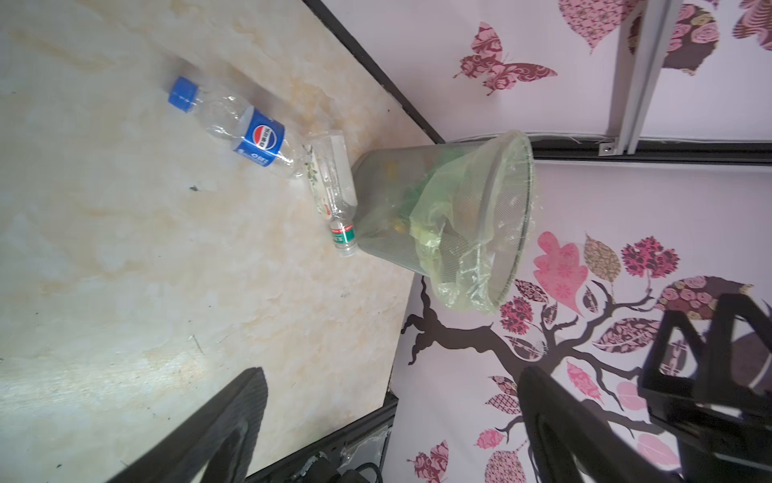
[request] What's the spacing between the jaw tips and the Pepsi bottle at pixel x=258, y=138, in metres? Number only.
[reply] 0.319
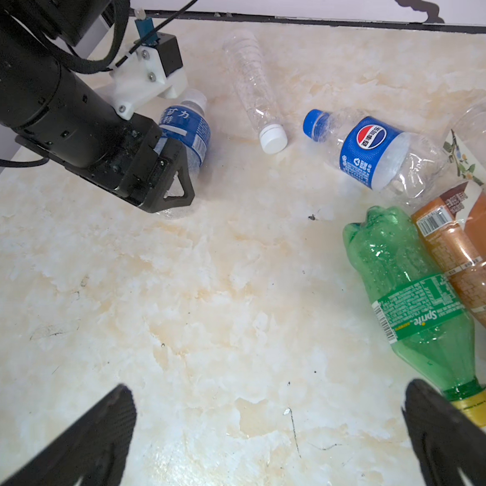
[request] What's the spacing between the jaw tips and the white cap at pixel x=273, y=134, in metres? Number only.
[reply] 0.288
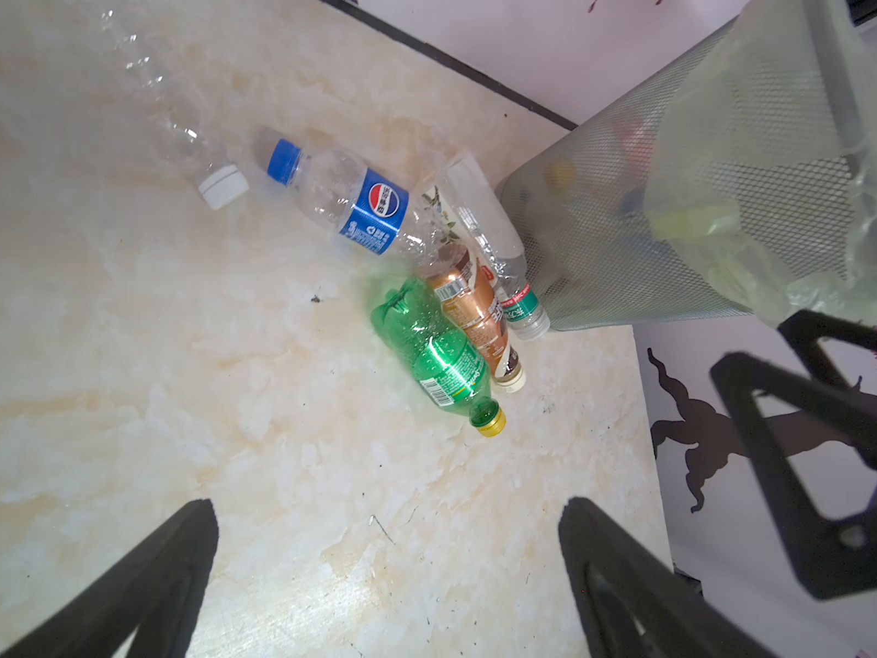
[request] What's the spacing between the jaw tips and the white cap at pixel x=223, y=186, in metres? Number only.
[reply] 0.242
